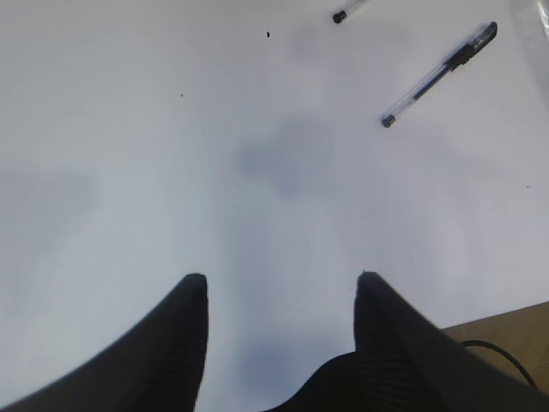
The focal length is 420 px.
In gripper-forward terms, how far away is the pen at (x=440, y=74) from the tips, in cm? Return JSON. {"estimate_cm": 29.4}
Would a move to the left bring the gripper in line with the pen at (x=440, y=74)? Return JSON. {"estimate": false}
